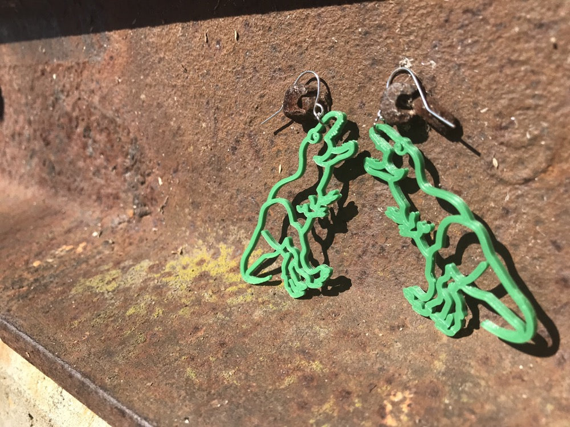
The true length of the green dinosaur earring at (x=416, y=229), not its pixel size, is 6.1 centimeters.
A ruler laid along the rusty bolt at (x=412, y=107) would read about 1.8 centimeters.
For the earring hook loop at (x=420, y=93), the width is 1.1 centimeters.
